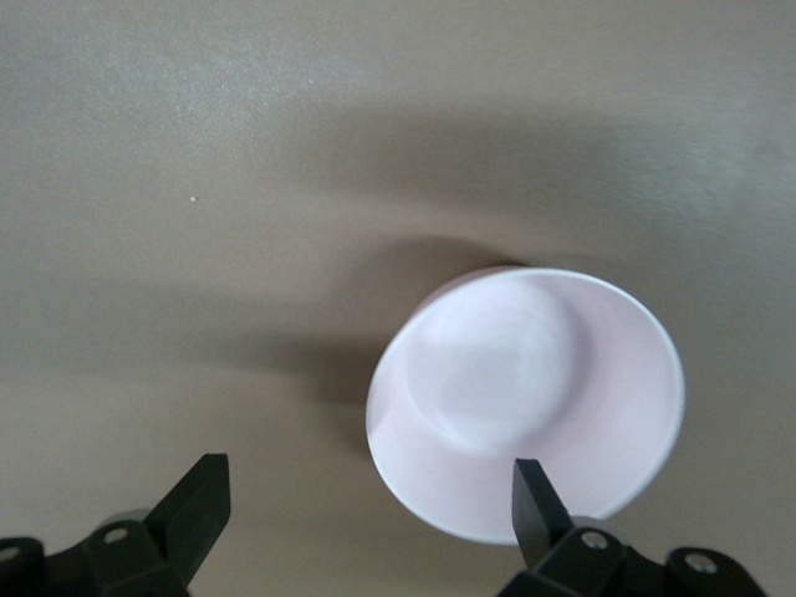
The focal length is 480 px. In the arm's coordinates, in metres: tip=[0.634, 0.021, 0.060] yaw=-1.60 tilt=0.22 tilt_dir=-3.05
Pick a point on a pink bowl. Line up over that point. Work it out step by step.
Pink bowl: pixel (527, 398)
Going straight down, the gripper lands at: (373, 441)
Gap right in the image ≈ 0.071 m
Gap up in the image ≈ -0.003 m
Image right, in the arm's axes = (cos(yaw), sin(yaw)) = (cos(-1.60), sin(-1.60)) = (-0.029, -1.000)
Image up, in the arm's axes = (-sin(yaw), cos(yaw)) = (1.000, -0.029)
Move = gap right * image right + gap up * image up = 0.071 * (-0.029, -1.000) + (-0.003) * (1.000, -0.029) = (-0.005, -0.071) m
Goal = tip + move = (0.634, 0.021) + (-0.005, -0.071) = (0.629, -0.050) m
Length of the move = sqrt((-0.005)^2 + (-0.071)^2) = 0.071 m
Lined up to begin with (within 0.02 m)? 0.071 >= 0.02, so no
